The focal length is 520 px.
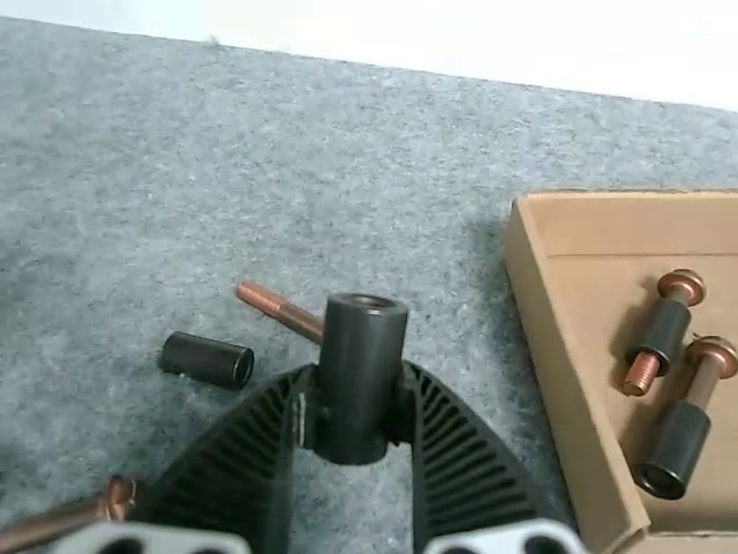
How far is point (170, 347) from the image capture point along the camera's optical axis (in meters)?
0.212

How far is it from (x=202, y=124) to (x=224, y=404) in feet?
0.725

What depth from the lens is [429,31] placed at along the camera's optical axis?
1.318 ft

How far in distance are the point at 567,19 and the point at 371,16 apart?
0.475 feet

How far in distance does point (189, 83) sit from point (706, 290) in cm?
36.4

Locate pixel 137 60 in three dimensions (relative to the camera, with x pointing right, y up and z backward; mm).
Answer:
(-195, 173, -415)

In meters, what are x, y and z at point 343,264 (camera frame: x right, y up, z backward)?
(-0.021, 0.007, -0.267)

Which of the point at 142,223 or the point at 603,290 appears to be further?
the point at 142,223

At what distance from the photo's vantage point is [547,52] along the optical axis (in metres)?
0.395

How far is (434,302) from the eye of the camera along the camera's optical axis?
0.824 ft

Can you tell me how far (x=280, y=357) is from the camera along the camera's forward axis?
0.742 feet

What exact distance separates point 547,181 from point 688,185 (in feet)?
0.292

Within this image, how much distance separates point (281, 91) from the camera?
0.390 metres

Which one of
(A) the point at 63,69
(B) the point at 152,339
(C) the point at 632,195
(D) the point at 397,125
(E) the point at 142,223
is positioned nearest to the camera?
(B) the point at 152,339

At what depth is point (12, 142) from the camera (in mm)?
333

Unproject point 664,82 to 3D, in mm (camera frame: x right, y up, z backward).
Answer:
(212, 147, -392)

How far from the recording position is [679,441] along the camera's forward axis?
0.187 m

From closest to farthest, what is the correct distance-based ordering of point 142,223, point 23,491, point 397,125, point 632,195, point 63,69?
point 23,491, point 632,195, point 142,223, point 397,125, point 63,69

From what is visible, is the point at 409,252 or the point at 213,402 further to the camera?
the point at 409,252

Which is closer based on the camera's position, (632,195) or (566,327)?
(566,327)

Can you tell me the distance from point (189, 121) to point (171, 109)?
0.023 m

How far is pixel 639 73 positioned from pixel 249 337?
0.348 meters

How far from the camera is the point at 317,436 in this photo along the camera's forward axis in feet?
0.362
